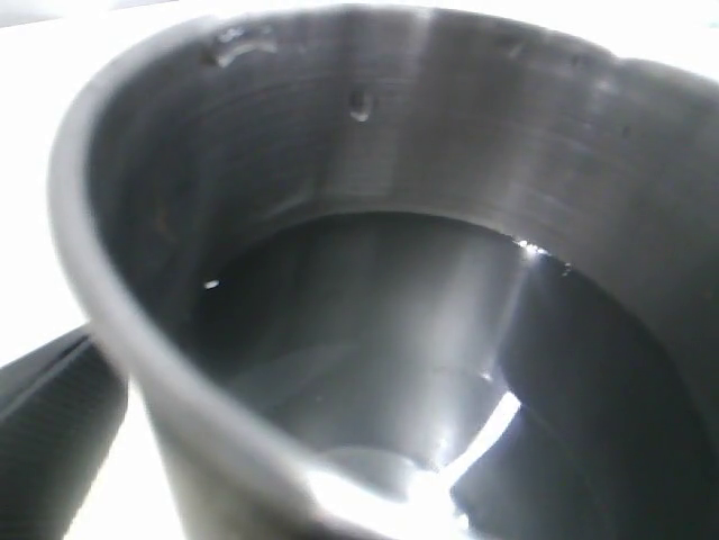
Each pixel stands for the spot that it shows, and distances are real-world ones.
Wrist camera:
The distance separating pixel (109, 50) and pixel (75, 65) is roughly 3.4cm.
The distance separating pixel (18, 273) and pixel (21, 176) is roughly 7.2cm.
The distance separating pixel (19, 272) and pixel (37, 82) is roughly 17.9cm.
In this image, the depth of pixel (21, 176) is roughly 27.0cm.
